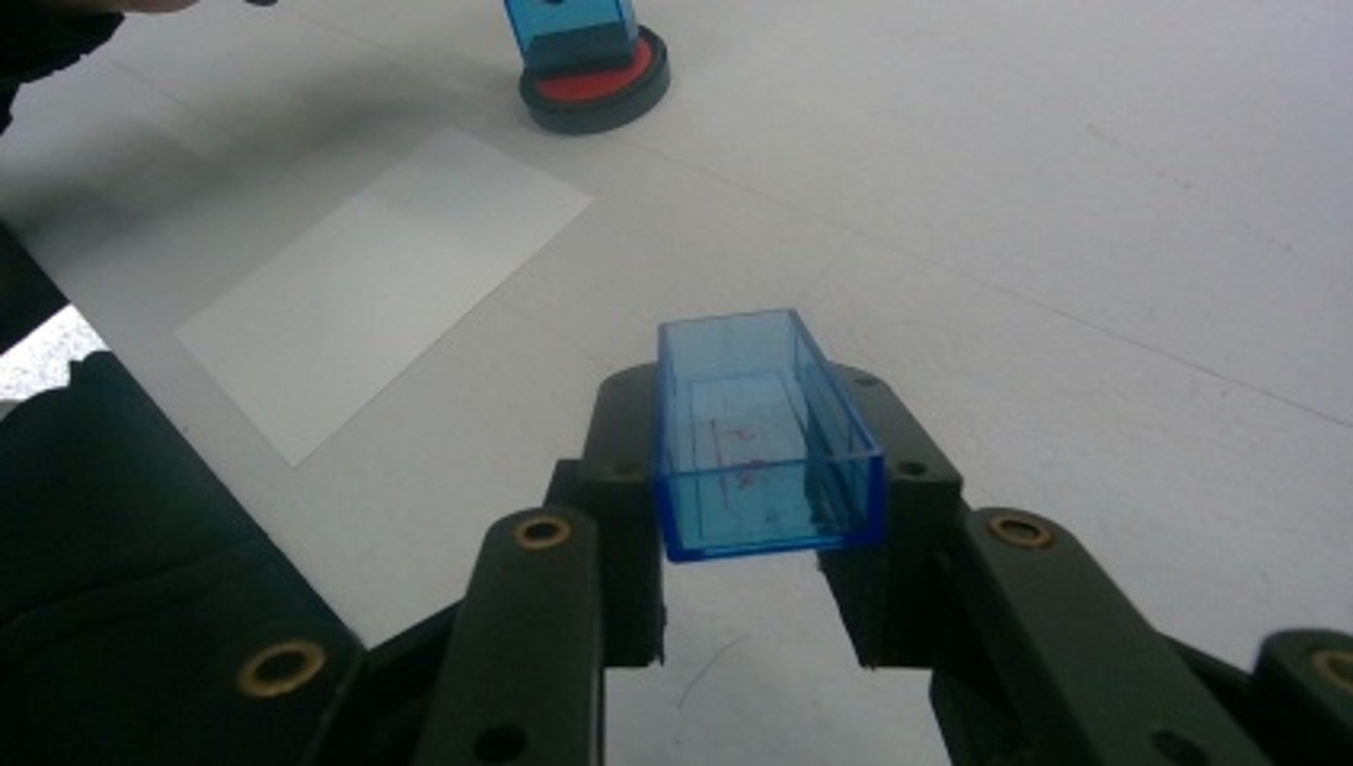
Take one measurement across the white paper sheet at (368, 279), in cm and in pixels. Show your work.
Real size ≈ 14.7 cm
Opposite edges: (233, 400), (507, 156)
Size in the image = √((507 − 233)² + (400 − 156)²) = 367 px
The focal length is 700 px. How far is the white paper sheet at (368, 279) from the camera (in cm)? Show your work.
Depth = focal length × real size ÷ size in the image = 700 × 14.7 ÷ 367 = 28.0 cm
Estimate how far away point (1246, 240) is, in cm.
21.1
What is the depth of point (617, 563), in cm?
7.8
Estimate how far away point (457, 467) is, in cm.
21.9
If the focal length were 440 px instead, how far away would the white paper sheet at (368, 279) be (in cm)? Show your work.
Depth = focal length × real size ÷ size in the image = 440 × 14.7 ÷ 367 = 17.6 cm
